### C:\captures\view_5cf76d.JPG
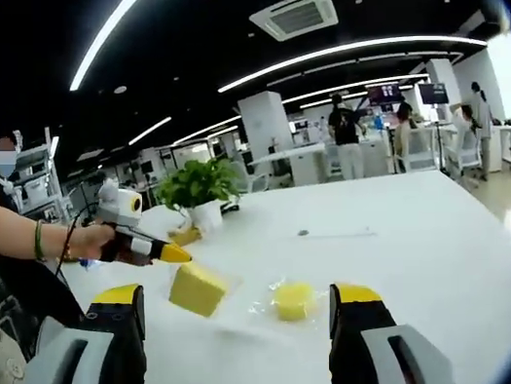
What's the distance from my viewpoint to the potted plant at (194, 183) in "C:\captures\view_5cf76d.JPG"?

790 mm.

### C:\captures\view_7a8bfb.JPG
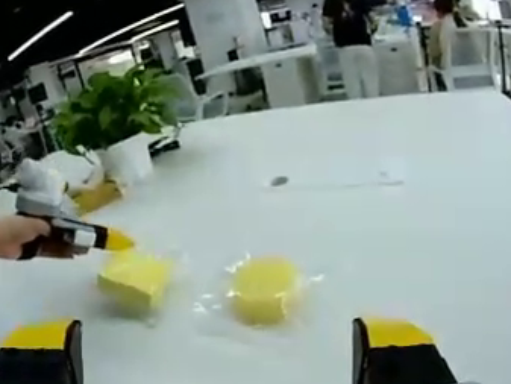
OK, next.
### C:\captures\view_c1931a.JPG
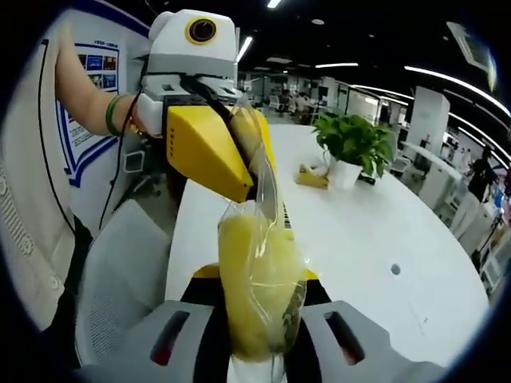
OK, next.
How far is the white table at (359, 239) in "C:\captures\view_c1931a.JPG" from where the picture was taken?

436 mm.

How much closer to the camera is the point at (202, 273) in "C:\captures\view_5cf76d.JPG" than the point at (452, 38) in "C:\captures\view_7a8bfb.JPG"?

1525 mm.

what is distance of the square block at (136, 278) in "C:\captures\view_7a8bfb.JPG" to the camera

407 mm.

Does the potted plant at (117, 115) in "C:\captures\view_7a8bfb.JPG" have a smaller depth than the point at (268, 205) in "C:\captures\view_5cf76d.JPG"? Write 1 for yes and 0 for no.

1

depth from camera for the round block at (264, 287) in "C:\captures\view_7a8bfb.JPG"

351 mm.

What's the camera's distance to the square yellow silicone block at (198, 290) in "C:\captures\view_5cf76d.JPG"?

292 mm.

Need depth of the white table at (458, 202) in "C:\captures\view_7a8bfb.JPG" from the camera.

442 mm.

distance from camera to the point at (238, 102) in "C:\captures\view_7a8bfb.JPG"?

4386 mm.

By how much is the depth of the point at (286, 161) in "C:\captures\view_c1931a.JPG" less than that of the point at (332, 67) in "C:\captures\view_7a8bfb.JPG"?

2061 mm.

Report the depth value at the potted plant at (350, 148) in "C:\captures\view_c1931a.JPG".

512 mm.

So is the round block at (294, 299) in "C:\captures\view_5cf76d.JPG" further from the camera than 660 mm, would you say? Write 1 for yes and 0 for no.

0

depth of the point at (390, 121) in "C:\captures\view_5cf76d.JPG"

2717 mm.

